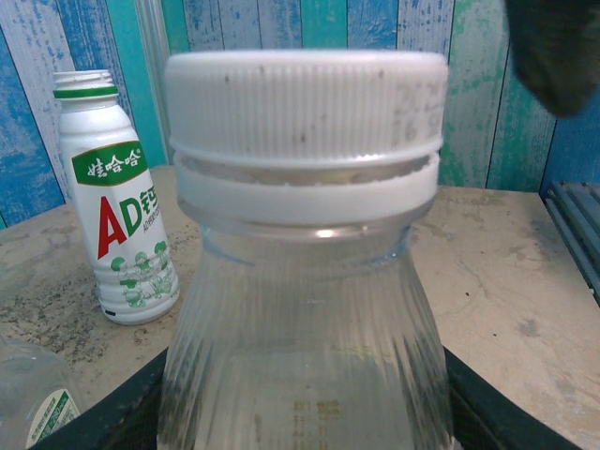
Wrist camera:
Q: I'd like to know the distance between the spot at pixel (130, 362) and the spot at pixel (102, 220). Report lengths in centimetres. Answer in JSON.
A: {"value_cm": 10.8}
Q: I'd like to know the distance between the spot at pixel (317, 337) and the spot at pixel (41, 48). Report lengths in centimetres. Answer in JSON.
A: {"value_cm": 69.6}
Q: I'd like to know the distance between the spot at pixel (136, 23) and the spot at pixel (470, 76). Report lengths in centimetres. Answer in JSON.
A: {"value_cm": 62.0}
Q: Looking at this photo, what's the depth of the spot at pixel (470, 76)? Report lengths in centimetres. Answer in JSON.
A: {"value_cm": 56.2}
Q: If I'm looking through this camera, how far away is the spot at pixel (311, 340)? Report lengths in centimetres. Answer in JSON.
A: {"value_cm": 6.0}
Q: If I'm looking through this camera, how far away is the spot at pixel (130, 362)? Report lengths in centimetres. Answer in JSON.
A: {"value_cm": 27.3}
